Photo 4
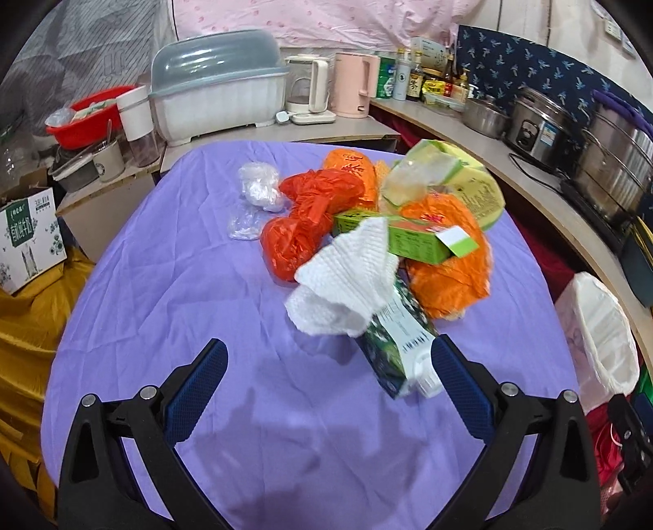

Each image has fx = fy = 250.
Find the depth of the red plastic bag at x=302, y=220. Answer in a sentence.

The red plastic bag at x=302, y=220 appears at a camera distance of 23.7 cm.

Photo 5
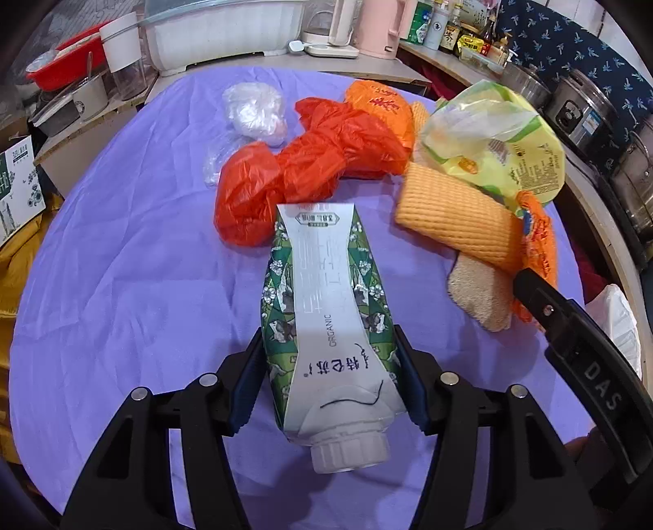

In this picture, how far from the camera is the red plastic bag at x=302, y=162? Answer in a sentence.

The estimated depth of the red plastic bag at x=302, y=162 from the camera is 13.7 cm.

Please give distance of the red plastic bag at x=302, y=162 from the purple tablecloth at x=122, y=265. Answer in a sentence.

The real-world distance between the red plastic bag at x=302, y=162 and the purple tablecloth at x=122, y=265 is approximately 15.1 cm.

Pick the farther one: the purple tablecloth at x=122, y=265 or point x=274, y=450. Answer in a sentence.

Looking at the purple tablecloth at x=122, y=265 and point x=274, y=450, the one further back is the purple tablecloth at x=122, y=265.

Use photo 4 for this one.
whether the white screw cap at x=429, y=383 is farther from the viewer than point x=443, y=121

No

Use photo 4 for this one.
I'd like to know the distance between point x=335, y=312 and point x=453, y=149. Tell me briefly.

The 3D distance between point x=335, y=312 and point x=453, y=149 comes to 23.5 cm.

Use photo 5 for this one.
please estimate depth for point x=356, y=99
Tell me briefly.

The camera sees point x=356, y=99 at a depth of 23.7 cm.

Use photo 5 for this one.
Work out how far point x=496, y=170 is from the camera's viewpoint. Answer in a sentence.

Relative to the camera, point x=496, y=170 sits at a depth of 17.5 cm.

